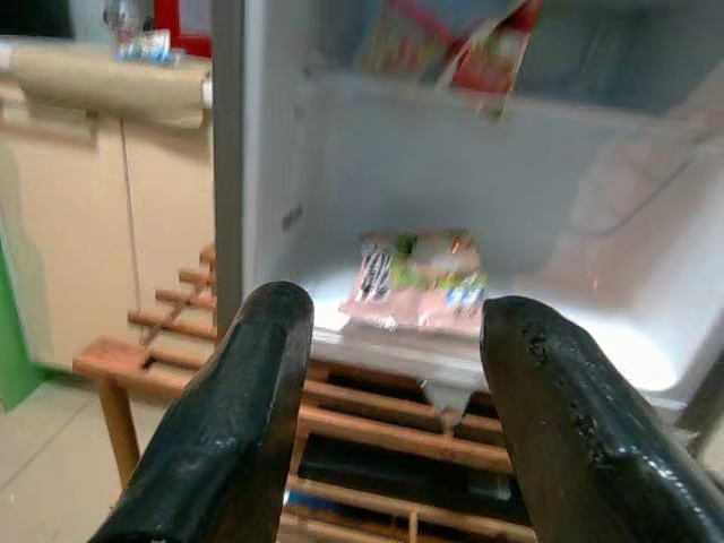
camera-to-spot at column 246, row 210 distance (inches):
14
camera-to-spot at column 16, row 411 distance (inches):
41
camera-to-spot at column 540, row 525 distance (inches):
3
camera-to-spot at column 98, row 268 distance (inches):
36
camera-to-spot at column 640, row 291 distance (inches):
17
